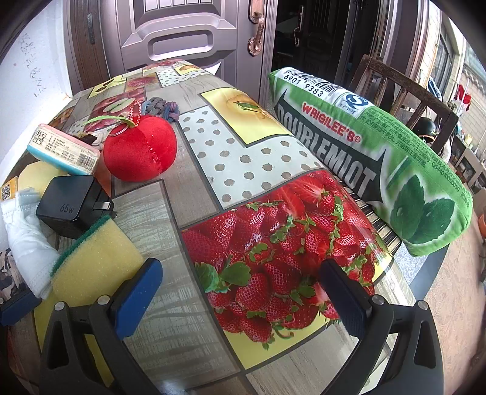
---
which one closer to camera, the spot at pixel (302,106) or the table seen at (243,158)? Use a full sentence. Comparing how far the spot at pixel (302,106) and the table seen at (243,158) are from the camera, the nearer is the table seen at (243,158).
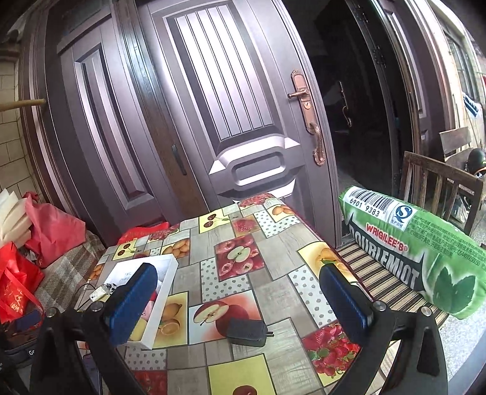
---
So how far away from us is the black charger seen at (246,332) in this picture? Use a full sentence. The depth of the black charger seen at (246,332) is 0.268 m.
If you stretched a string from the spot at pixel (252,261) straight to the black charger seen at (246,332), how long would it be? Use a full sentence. The spot at pixel (252,261) and the black charger seen at (246,332) are 0.227 m apart.
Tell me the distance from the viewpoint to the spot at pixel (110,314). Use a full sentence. The distance between the lens and the spot at pixel (110,314) is 0.055 m.
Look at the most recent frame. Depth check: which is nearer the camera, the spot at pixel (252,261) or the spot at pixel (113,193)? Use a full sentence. When the spot at pixel (252,261) and the spot at pixel (113,193) are compared by distance to the camera, the closer is the spot at pixel (252,261).
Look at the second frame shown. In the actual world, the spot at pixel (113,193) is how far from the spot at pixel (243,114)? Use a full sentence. The spot at pixel (113,193) and the spot at pixel (243,114) sit about 0.850 m from each other.
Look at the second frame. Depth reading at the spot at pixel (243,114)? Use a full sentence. From the look of it, the spot at pixel (243,114) is 0.926 m from the camera.
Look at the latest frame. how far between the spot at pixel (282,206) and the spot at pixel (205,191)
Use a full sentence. The distance from the spot at pixel (282,206) to the spot at pixel (205,191) is 0.488 m.
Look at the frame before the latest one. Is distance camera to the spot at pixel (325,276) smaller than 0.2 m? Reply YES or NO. YES
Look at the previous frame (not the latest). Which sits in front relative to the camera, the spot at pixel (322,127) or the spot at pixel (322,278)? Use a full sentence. Of the spot at pixel (322,278) and the spot at pixel (322,127), the one nearer the lens is the spot at pixel (322,278).
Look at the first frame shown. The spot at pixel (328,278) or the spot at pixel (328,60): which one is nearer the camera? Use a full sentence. Between the spot at pixel (328,60) and the spot at pixel (328,278), the nearer to the camera turns out to be the spot at pixel (328,278).
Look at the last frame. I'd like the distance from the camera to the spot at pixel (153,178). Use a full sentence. Relative to the camera, the spot at pixel (153,178) sits at a depth of 0.957 m.
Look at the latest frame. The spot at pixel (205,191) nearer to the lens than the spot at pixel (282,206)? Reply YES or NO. NO
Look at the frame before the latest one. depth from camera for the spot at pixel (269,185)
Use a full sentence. The depth of the spot at pixel (269,185) is 0.151 m.
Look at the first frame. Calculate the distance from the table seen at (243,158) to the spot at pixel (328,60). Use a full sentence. The actual distance between the table seen at (243,158) and the spot at pixel (328,60) is close to 1.698 m.
